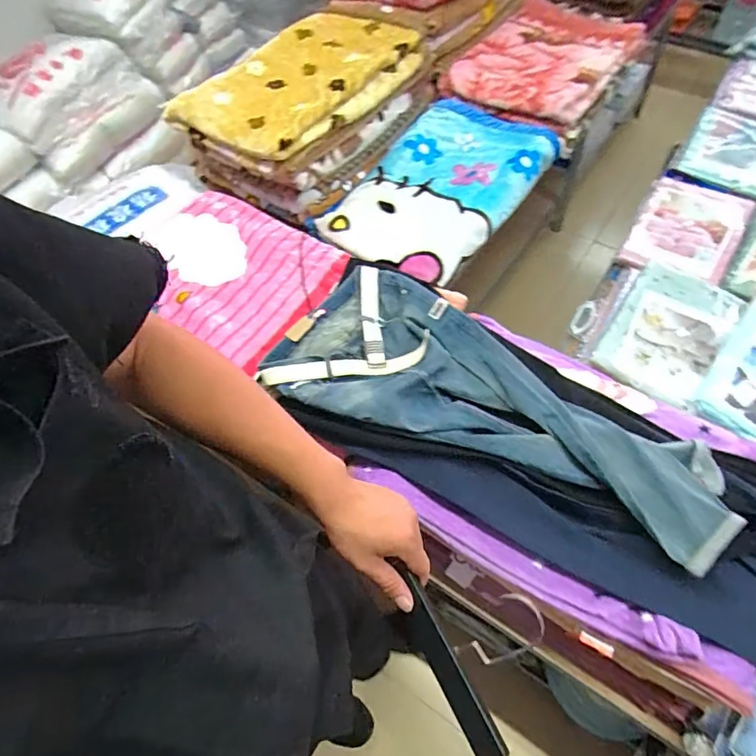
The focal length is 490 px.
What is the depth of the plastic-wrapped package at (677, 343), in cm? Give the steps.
Edge pixels: (697, 278), (633, 388)
Real size ≈ 28.4 cm
Apparent size = √((697 - 633)² + (388 - 278)²) = 127 px
Distance from the camera = focal length × real size / apparent size = 490 × 28.4 / 127 = 109.6 cm
